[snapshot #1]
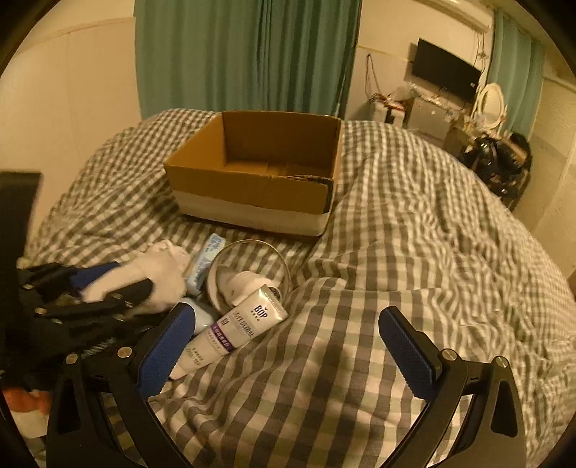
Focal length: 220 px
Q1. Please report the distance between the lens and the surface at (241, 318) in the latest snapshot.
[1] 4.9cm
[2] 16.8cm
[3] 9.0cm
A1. [2]

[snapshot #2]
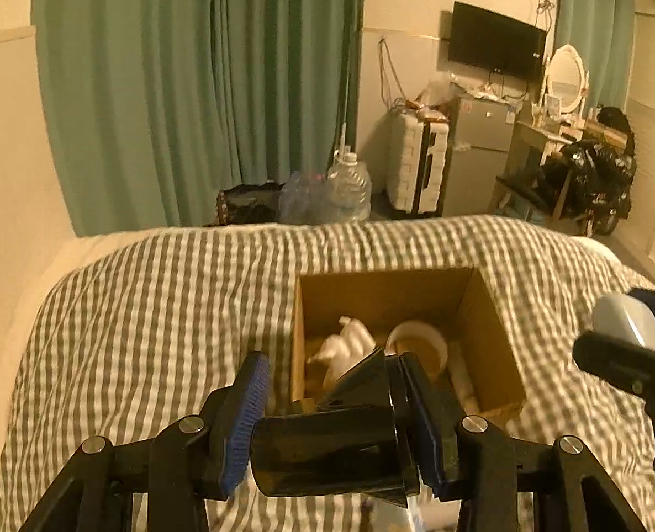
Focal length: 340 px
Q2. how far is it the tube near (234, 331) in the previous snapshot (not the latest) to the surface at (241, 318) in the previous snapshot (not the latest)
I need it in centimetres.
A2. 1.2cm

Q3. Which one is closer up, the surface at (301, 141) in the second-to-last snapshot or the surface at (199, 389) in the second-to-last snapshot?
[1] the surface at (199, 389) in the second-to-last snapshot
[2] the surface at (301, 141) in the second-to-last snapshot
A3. [1]

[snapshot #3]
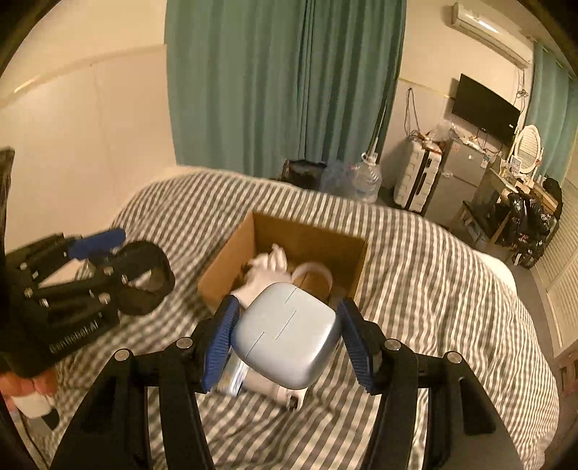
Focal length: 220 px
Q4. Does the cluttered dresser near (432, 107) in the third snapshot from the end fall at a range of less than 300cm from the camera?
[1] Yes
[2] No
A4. [1]

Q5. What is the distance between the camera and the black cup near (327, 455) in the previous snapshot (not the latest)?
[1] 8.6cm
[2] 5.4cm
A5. [1]

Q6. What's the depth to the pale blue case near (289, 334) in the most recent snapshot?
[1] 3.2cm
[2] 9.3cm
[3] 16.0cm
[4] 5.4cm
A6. [2]

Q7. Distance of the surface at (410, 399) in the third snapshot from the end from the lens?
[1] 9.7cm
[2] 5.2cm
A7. [1]

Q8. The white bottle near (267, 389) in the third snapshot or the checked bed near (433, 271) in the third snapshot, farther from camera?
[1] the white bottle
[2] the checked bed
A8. [2]

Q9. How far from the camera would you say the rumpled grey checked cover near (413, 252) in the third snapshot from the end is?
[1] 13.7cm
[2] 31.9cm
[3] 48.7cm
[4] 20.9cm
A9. [4]

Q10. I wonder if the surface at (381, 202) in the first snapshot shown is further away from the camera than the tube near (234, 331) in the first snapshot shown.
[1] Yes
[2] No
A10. [1]

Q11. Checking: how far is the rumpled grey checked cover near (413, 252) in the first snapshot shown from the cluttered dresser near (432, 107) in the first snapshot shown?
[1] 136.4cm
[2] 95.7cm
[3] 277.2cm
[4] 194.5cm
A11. [4]

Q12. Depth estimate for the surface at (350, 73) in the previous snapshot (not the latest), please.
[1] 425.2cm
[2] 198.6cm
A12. [2]

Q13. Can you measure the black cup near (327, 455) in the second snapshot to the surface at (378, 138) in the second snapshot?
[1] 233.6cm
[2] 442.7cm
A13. [1]

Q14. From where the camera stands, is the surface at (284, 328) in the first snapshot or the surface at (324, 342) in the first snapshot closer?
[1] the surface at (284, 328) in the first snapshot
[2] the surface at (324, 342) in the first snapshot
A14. [2]

